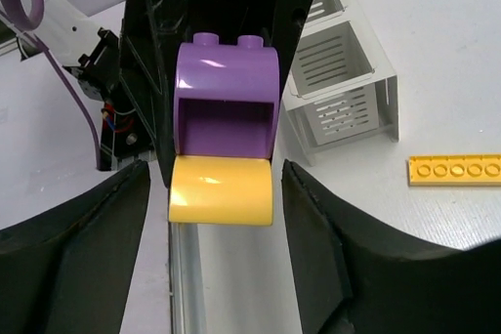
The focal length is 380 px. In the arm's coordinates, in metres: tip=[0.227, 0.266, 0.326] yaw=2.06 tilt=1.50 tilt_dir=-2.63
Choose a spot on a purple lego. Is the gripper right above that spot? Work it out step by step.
Purple lego: pixel (226, 116)
Where the gripper would land: (215, 169)
Gap right in the image ≈ 0.014 m
Gap up in the image ≈ 0.004 m
Image right, in the arm's axes = (cos(yaw), sin(yaw)) = (cos(2.06), sin(2.06)) = (-0.470, 0.883)
Image up, in the arm's axes = (-sin(yaw), cos(yaw)) = (-0.883, -0.470)
Move = gap right × image right + gap up × image up = 0.014 × (-0.470, 0.883) + 0.004 × (-0.883, -0.470) = (-0.010, 0.010) m
New position = tip + move = (0.227, 0.266) + (-0.010, 0.010) = (0.217, 0.276) m
Length of the move = √((-0.010)² + 0.010²) = 0.014 m
Lined up (within 0.02 m)? 0.014 < 0.02, so yes
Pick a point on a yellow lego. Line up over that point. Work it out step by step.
Yellow lego: pixel (486, 169)
Where the gripper would land: (215, 169)
Gap right in the image ≈ 0.178 m
Gap up in the image ≈ 0.115 m
Image right, in the arm's axes = (cos(yaw), sin(yaw)) = (cos(2.06), sin(2.06)) = (-0.470, 0.883)
Image up, in the arm's axes = (-sin(yaw), cos(yaw)) = (-0.883, -0.470)
Move = gap right × image right + gap up × image up = 0.178 × (-0.470, 0.883) + 0.115 × (-0.883, -0.470) = (-0.185, 0.103) m
New position = tip + move = (0.227, 0.266) + (-0.185, 0.103) = (0.042, 0.369) m
Length of the move = √((-0.185)² + 0.103²) = 0.212 m
Already lined up (within 0.02 m)? 0.212 ≥ 0.02, so no
